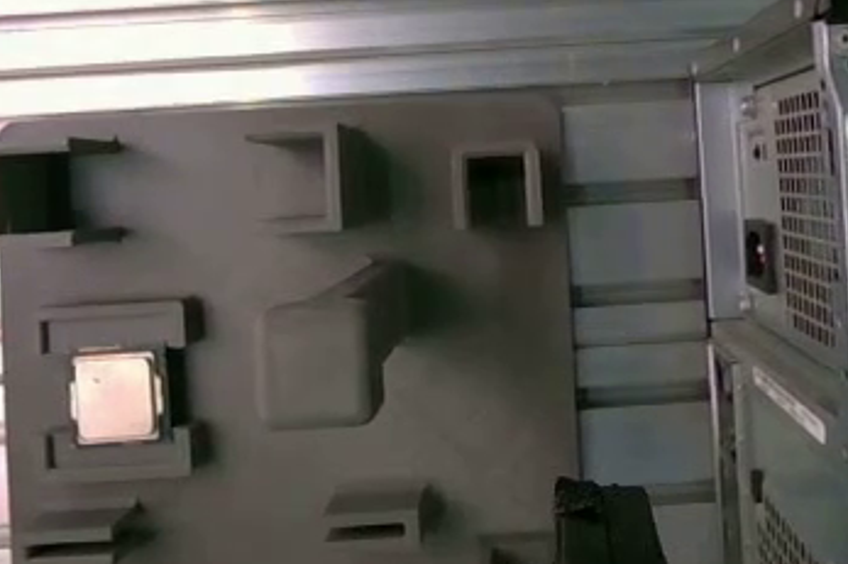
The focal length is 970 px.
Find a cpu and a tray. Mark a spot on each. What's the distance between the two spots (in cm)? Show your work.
Cpu: at (118, 396), depth ~ 35.6 cm
Tray: at (426, 401), depth ~ 37.2 cm
Gap across the image ~ 11.2 cm
Depth gap = 37.2 - 35.6 = 1.6 cm
Distance = sqrt(gap across the image**2 + depth gap**2) = sqrt(11.2**2 + 1.6**2) = 11.3 cm
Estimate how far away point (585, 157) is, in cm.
38.3
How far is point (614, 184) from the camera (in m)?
0.383
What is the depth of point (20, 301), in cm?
37.0
